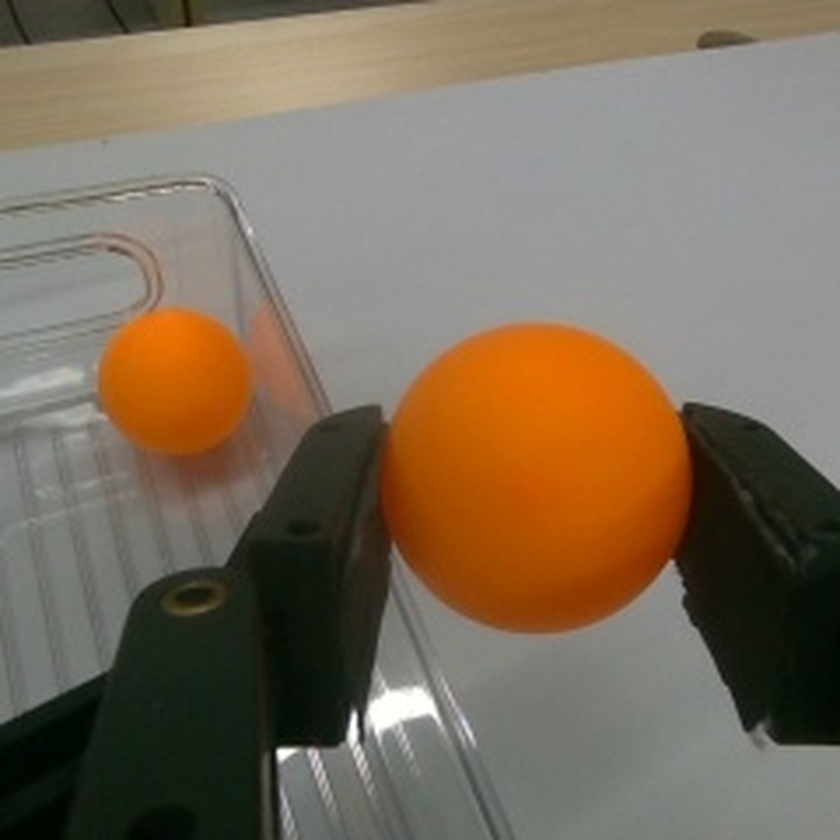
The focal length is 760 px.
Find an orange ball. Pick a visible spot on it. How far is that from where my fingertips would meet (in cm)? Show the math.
Where the fingertips would meet: pixel (523, 470), depth: about 11.4 cm
Orange ball: pixel (537, 456), depth: about 7.3 cm
Ahead = object depth - fingertip depth = 7.3 - 11.4 = -4.1 cm
Right of the fingertips: about -0.2 cm
Down from the fingertips: about -0.4 cm
Straight-line distance = sqrt(ahead^2 + right^2 + down^2) = sqrt((-4.1)^2 + (-0.2)^2 + (-0.4)^2) = 4.1 cm
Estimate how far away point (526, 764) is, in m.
0.194
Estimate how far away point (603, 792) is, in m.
0.193
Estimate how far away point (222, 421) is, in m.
0.207
